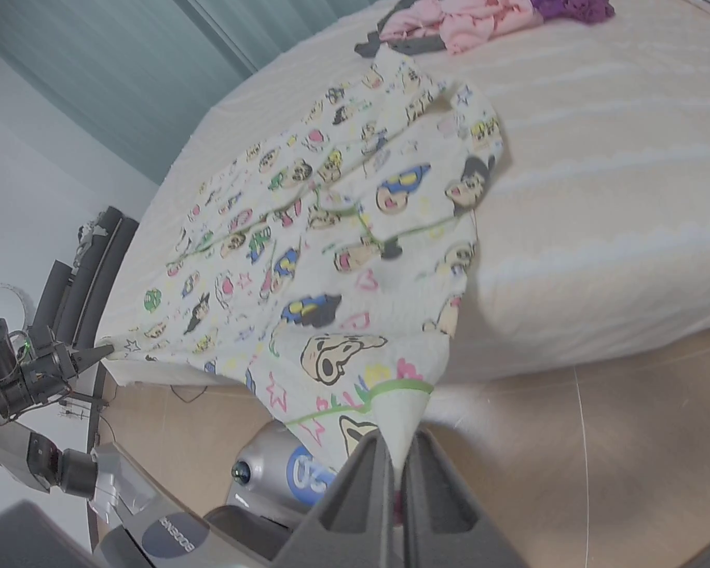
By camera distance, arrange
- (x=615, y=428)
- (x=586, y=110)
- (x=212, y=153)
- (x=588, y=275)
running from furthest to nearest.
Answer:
(x=212, y=153), (x=615, y=428), (x=586, y=110), (x=588, y=275)

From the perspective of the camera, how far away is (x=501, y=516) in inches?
14.57

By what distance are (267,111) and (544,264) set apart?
0.751 meters

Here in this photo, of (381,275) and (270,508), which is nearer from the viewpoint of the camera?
(381,275)

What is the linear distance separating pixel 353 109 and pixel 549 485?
2.457 feet

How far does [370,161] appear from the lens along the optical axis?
11.50 inches

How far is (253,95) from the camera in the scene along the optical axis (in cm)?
86.7

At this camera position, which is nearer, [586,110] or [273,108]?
[586,110]

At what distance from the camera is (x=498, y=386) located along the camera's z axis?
0.492 metres

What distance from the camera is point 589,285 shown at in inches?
5.83

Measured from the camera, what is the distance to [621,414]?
1.073 ft

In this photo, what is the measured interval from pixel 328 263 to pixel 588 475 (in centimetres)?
59.6

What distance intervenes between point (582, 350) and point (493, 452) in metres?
0.377

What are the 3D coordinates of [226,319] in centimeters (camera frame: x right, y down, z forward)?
(-14.8, 3.9, 29.4)

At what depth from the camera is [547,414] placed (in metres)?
0.412

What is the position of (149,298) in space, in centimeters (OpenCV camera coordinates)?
(-40.9, 2.6, 46.9)

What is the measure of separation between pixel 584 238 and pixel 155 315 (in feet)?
1.973

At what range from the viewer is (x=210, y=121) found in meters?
1.117

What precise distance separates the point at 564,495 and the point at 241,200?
0.798 m

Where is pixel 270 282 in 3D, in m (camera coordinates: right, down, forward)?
(-0.086, -0.002, 0.270)

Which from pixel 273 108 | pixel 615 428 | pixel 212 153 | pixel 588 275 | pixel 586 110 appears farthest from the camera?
pixel 212 153

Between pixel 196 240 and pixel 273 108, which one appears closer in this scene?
pixel 196 240

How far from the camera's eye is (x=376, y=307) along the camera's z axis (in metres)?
0.184
